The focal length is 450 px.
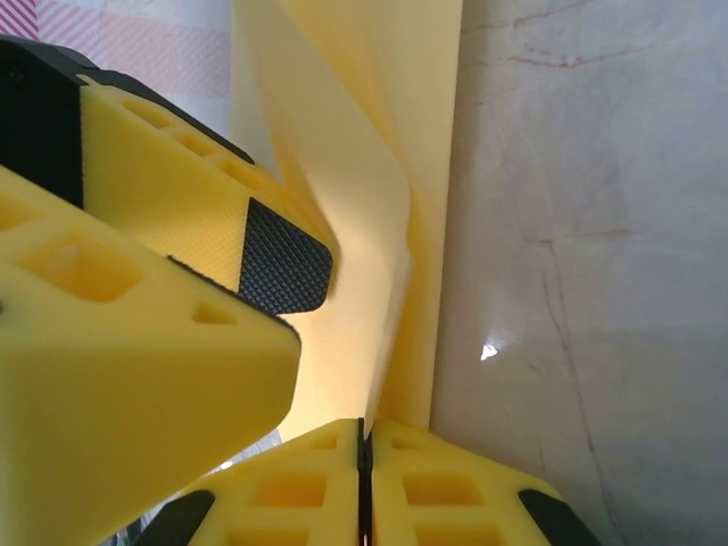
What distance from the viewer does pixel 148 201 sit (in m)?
0.094

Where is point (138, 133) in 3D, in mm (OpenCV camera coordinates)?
(-44, -28, 89)

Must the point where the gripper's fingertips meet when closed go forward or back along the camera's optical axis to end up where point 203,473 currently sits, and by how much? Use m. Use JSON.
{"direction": "back", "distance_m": 0.033}

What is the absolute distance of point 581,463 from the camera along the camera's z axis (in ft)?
0.210

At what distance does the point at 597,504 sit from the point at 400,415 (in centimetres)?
3.6

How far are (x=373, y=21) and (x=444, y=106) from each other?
2.3 cm

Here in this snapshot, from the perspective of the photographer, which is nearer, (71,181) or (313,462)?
(313,462)

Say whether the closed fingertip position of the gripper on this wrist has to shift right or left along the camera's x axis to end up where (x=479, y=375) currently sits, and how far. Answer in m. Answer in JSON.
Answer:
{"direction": "right", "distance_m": 0.019}

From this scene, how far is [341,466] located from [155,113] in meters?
0.084

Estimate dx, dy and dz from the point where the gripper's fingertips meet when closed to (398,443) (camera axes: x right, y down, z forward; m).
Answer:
(0.006, -0.005, -0.014)

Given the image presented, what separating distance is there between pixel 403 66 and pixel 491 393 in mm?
57

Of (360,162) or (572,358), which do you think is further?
(360,162)

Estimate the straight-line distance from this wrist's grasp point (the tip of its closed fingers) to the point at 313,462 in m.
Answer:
0.024

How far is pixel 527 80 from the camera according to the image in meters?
0.062

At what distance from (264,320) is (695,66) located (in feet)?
0.191

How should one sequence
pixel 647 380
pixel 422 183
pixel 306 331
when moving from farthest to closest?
pixel 306 331 > pixel 422 183 > pixel 647 380

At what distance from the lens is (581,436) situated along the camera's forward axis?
64mm

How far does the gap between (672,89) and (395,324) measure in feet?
0.181

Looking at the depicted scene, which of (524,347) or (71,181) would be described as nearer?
(524,347)

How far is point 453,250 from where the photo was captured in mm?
77

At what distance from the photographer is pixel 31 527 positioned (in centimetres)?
4.6

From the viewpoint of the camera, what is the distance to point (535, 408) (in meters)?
0.069

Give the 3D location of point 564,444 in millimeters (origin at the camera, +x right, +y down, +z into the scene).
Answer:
(31, 25, 66)

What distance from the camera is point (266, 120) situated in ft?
0.376

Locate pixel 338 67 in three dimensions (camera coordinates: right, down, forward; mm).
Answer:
(-4, -42, 90)

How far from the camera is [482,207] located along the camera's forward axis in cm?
7.1

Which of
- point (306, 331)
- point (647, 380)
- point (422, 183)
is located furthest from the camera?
point (306, 331)
